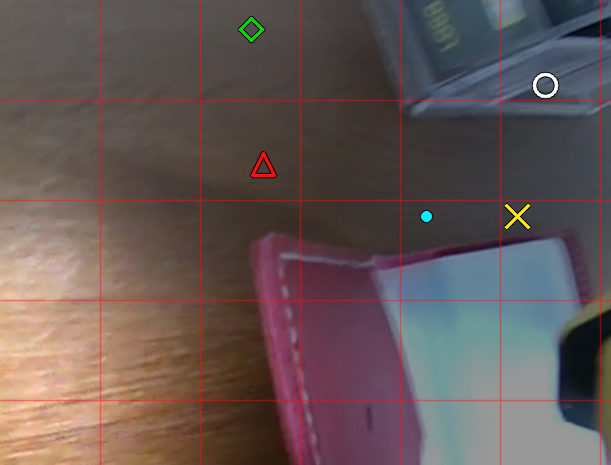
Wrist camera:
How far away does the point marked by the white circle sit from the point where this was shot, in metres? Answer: 0.186
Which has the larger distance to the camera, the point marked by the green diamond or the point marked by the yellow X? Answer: point marked by the yellow X
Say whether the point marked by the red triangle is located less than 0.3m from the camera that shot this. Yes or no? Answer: Yes
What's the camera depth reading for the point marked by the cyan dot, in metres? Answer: 0.174
